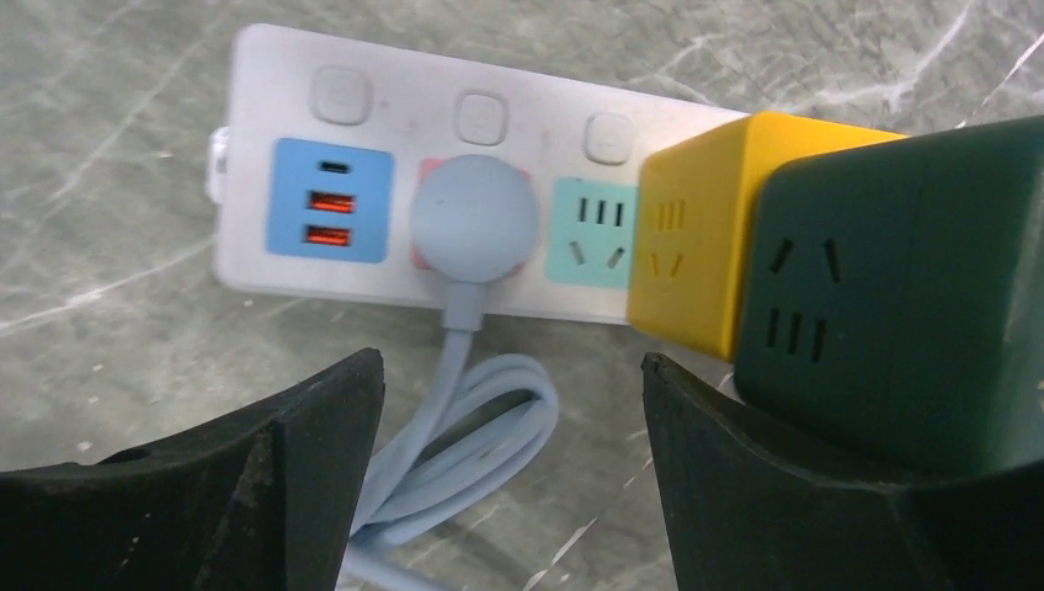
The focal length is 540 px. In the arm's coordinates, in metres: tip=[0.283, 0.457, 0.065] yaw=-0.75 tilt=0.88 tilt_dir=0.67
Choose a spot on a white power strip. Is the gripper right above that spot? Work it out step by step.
White power strip: pixel (353, 111)
Going straight down, the gripper lands at: (492, 343)
Offset right in the picture ≈ -0.044 m
Offset up in the picture ≈ 0.072 m
Picture right, in the arm's axes = (cos(yaw), sin(yaw)) = (cos(-0.75), sin(-0.75)) = (0.732, -0.682)
Picture up, in the arm's axes = (-sin(yaw), cos(yaw)) = (0.682, 0.732)
Move = offset right · picture right + offset up · picture up = -0.044 · (0.732, -0.682) + 0.072 · (0.682, 0.732) = (0.017, 0.083) m
Target = tip + move = (0.283, 0.457) + (0.017, 0.083) = (0.300, 0.540) m
Length of the move = √(0.017² + 0.083²) = 0.085 m
Lined up (within 0.02 m)? 0.085 ≥ 0.02, so no
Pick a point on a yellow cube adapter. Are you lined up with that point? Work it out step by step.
Yellow cube adapter: pixel (704, 175)
Going straight down, the gripper lands at: (492, 343)
Offset right in the picture ≈ 0.047 m
Offset up in the picture ≈ 0.049 m
Picture right, in the arm's axes = (cos(yaw), sin(yaw)) = (cos(-0.75), sin(-0.75)) = (0.732, -0.682)
Picture up, in the arm's axes = (-sin(yaw), cos(yaw)) = (0.682, 0.732)
Move = offset right · picture right + offset up · picture up = 0.047 · (0.732, -0.682) + 0.049 · (0.682, 0.732) = (0.068, 0.004) m
Target = tip + move = (0.283, 0.457) + (0.068, 0.004) = (0.351, 0.461) m
Length of the move = √(0.068² + 0.004²) = 0.068 m
Lined up (within 0.02 m)? 0.068 ≥ 0.02, so no
